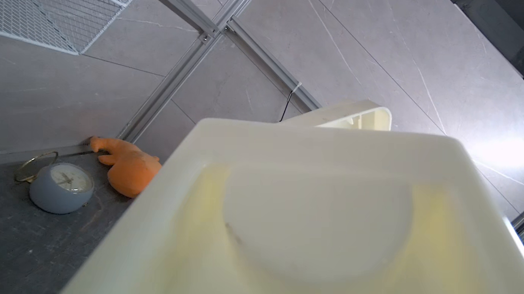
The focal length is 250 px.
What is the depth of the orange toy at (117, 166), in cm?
61.1
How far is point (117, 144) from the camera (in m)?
0.664
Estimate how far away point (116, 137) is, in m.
0.754
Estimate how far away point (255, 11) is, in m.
0.743
